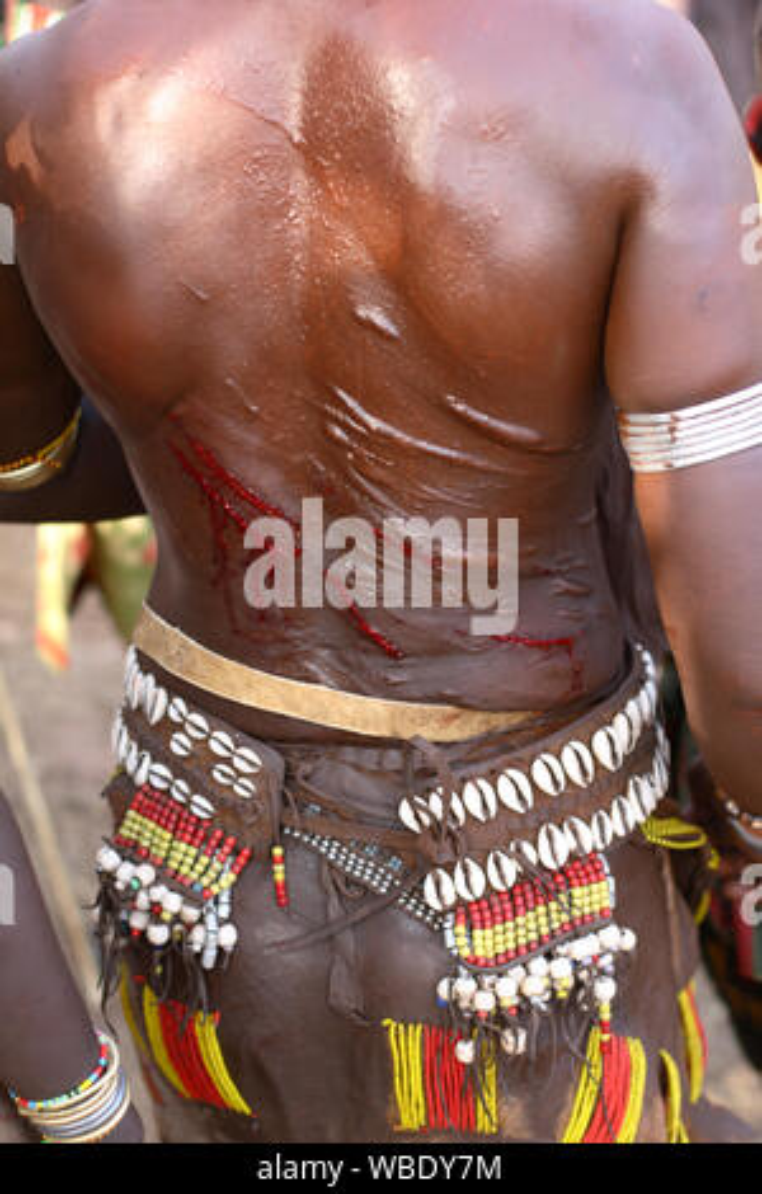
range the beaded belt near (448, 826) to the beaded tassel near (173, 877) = 18 cm.
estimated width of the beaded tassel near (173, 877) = 8 cm.
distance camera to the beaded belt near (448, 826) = 133 cm.
